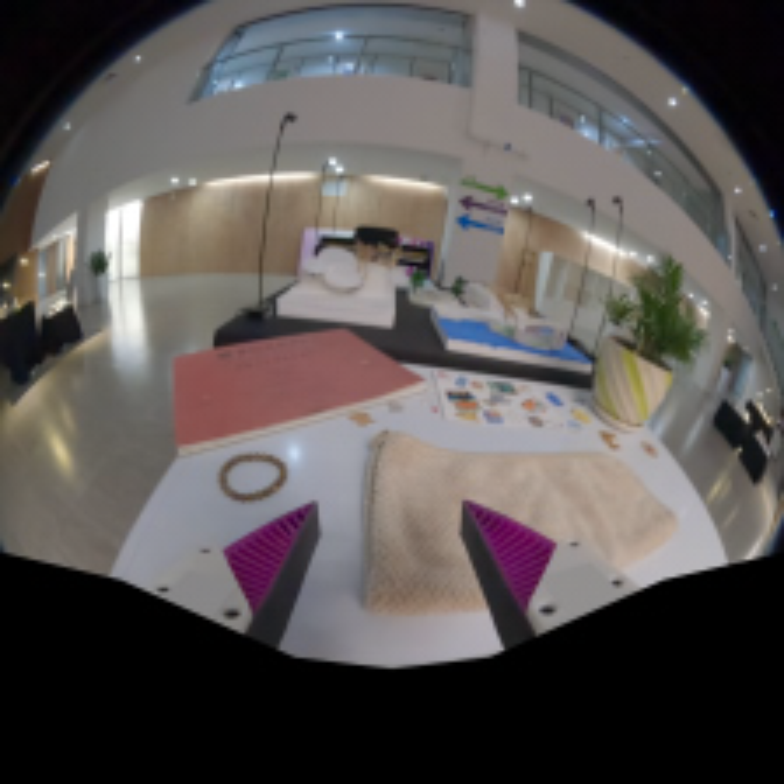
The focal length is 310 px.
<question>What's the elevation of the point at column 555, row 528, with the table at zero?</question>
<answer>2.3cm</answer>
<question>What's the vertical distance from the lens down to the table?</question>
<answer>23.7cm</answer>
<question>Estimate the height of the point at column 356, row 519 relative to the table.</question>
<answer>0.0cm</answer>
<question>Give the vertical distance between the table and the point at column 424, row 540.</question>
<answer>2.5cm</answer>
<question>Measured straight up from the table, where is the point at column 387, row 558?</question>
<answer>2.7cm</answer>
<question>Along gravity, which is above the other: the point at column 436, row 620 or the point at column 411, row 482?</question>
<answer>The point at column 411, row 482</answer>
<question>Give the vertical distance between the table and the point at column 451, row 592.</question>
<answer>2.4cm</answer>
